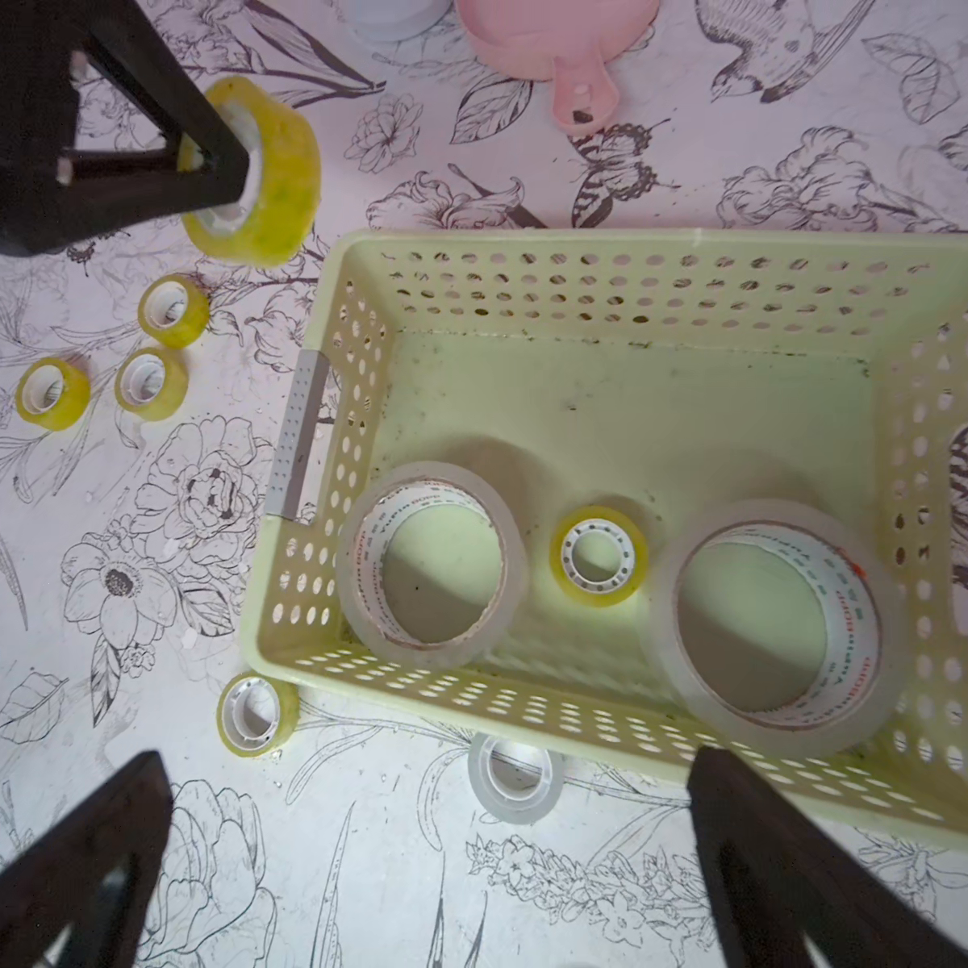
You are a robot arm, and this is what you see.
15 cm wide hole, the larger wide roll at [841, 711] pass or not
Yep.
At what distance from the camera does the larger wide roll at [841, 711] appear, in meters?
The camera is 0.220 m from the larger wide roll at [841, 711].
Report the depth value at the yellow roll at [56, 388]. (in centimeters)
Roughly 42.1 cm from the viewpoint.
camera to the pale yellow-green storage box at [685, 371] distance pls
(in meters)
0.311 m.
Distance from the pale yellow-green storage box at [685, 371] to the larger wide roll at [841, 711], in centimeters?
Approximately 17.2 cm.
